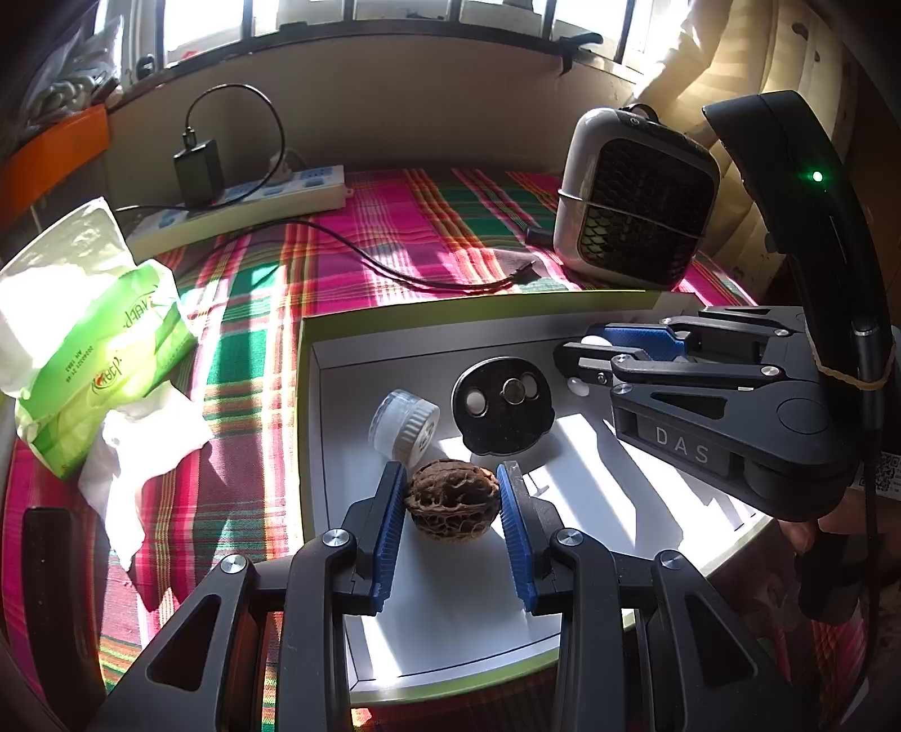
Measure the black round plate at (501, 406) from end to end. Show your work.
True span ≈ 4.2 cm
Opposite edges: (487, 359), (518, 453)
Apparent span = √((518 − 487)² + (453 − 359)²) = 99 px
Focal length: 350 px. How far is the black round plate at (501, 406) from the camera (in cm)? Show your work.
Distance from the camera = focal length × true span / apparent span = 350 × 4.2 / 99 = 14.8 cm
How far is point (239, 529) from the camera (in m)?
0.12
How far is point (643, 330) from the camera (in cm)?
15.0
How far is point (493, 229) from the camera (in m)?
0.28
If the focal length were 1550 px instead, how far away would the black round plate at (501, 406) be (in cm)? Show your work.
Distance from the camera = focal length × true span / apparent span = 1550 × 4.2 / 99 = 65.8 cm
